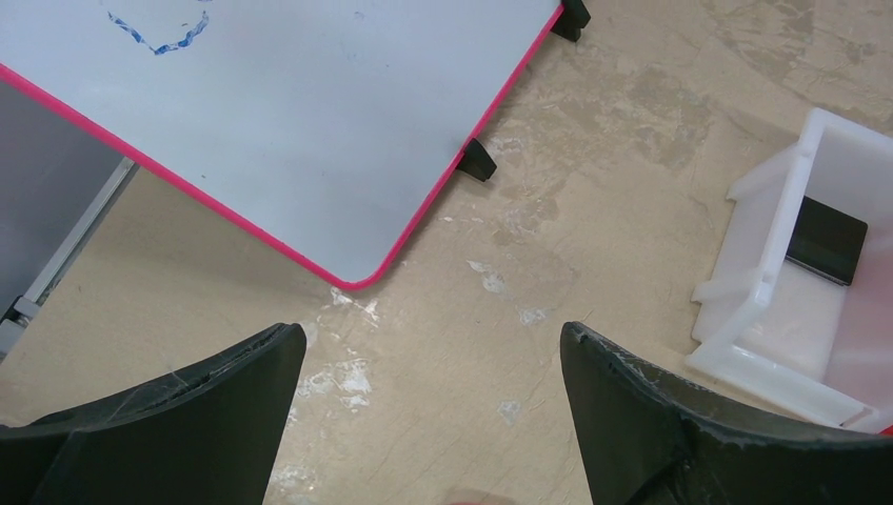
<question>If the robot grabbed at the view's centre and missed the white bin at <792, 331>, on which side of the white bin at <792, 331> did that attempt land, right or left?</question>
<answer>left</answer>
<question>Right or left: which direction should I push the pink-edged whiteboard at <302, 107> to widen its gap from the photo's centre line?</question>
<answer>left</answer>
